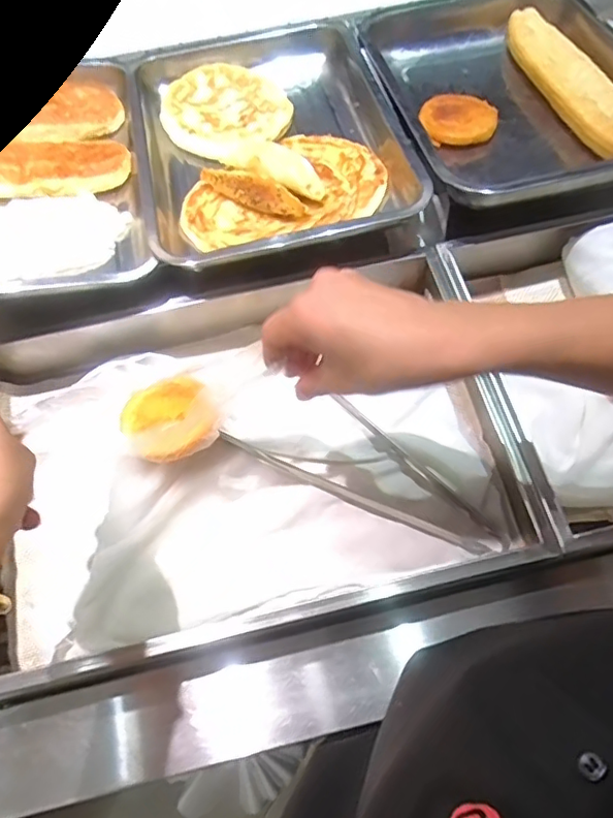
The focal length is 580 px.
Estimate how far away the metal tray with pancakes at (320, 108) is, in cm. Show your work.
Opposite edges: (148, 238), (430, 177)
True size ≈ 29.9 cm
Size in pixels = √((430 − 148)² + (238 − 177)²) = 289 px
Distance from the camera = focal length × true size ÷ size in pixels = 580 × 29.9 ÷ 289 = 60.0 cm
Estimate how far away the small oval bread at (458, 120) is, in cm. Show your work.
Opposite edges: (418, 119), (499, 119)
True size ≈ 8.5 cm
Size in pixels = 499 − 418 = 81 px
Distance from the camera = focal length × true size ÷ size in pixels = 580 × 8.5 ÷ 81 = 60.9 cm
